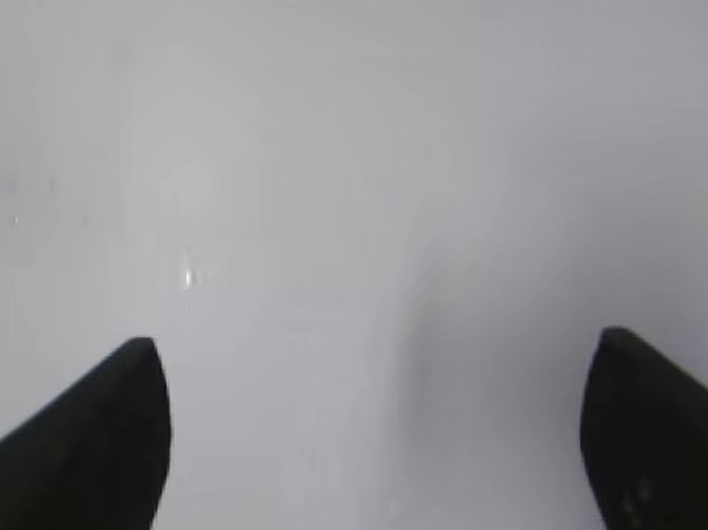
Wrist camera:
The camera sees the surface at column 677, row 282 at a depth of 29.7cm.
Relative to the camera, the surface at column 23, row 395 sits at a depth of 30.5cm.
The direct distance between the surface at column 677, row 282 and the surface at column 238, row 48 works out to 19.6cm.
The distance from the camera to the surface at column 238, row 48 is 29.4cm.
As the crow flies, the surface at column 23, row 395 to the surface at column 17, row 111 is 11.0cm.
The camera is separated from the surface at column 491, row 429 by 30.3cm.
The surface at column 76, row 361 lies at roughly 30.4cm from the camera.
